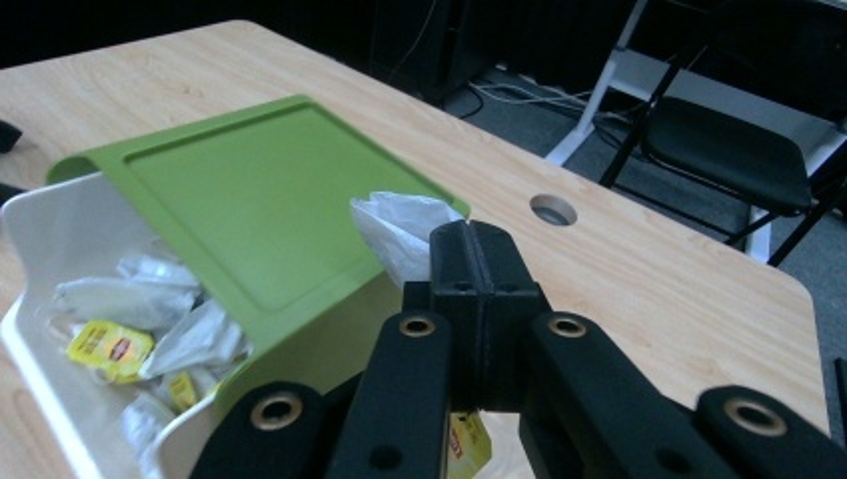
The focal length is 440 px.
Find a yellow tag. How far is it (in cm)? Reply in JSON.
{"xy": [110, 346], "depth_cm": 22.3}
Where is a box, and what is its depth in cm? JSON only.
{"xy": [234, 184], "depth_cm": 20.2}
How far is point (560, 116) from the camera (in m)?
1.978
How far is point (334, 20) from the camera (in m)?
1.650
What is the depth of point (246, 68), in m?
0.556
